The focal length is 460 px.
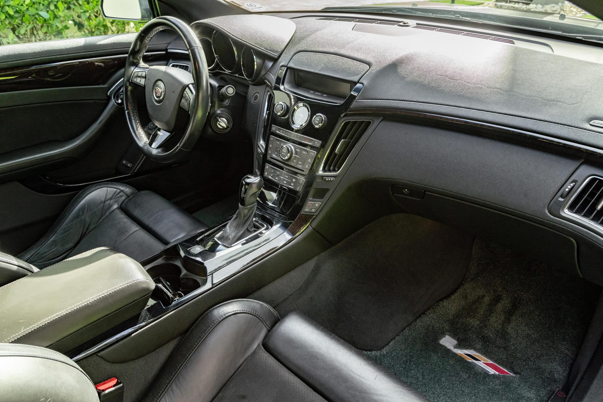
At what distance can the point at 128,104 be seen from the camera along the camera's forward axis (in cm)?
179

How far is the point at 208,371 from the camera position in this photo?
1150mm

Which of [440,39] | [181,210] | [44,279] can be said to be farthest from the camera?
[181,210]

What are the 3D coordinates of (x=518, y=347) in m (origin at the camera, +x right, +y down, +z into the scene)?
(0.79, 0.53, 1.69)

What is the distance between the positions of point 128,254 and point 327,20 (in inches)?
45.7

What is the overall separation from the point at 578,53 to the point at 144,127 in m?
1.69

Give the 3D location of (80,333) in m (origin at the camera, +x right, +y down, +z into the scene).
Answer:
(-0.48, 0.29, 1.01)

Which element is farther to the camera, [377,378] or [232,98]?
[232,98]

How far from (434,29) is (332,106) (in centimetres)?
45

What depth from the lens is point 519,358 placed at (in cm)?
166

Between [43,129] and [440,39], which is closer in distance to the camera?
[440,39]

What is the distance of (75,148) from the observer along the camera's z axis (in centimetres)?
203

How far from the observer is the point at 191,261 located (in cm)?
145

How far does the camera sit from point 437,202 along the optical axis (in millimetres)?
1428

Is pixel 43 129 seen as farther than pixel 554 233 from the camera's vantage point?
Yes

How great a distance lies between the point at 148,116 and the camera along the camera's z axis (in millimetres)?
2176

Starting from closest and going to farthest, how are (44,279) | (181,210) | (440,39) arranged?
(44,279) < (440,39) < (181,210)

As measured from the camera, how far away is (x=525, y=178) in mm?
1151

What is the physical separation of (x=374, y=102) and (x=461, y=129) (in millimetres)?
276

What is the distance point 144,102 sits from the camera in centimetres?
212

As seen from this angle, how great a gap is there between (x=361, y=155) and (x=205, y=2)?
1200 mm

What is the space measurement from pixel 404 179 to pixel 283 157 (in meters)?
0.44

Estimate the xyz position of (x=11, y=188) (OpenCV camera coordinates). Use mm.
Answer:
(-1173, -51, 1871)
